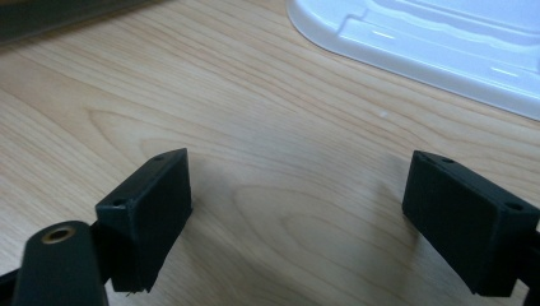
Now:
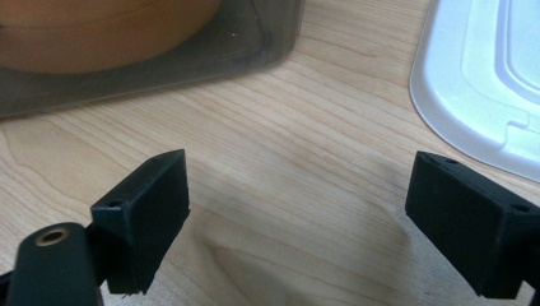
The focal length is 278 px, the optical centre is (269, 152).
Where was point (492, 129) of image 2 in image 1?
[334, 20]
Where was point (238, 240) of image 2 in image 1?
[113, 105]
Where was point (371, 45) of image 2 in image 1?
out of view
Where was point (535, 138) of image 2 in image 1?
[369, 27]
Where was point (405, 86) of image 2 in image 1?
out of view
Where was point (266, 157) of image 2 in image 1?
[150, 49]
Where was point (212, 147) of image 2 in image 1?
[105, 43]
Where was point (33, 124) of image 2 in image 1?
out of view
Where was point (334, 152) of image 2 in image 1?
[208, 45]
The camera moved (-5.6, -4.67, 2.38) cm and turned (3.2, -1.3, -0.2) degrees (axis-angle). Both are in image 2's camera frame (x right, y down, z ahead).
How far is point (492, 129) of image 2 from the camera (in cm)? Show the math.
Same point in image 1: (334, 20)
Lens distortion: small
Without the rotation = (334, 20) rotated by (-3.2, 1.3, 0.2) degrees = (339, 38)
Shift in x = 339 - 492 = -153 px
Pixels from centre = 339 - 269 = 70 px
Depth = (focal length · move right - pixels from centre · move ahead) / shift = (278 · (-5.6) - 70 · 2.38) / (-153) = (-1556.8 - 166.6) / (-153) = -1723.4 / (-153) = 11.3 cm
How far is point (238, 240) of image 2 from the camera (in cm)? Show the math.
Same point in image 1: (113, 105)
Lens distortion: small
Without the rotation = (113, 105) rotated by (-3.2, 1.3, 0.2) degrees = (122, 121)
Shift in y = 121 - 240 = -119 px
Pixels from centre = 121 - 152 = -31 px
Depth = (focal length · move down - pixels from centre · move ahead) / shift = (278 · (-4.67) - (-31) · 2.38) / (-119) = (-1298.26 - (-73.78)) / (-119) = -1224.48 / (-119) = 10.3 cm
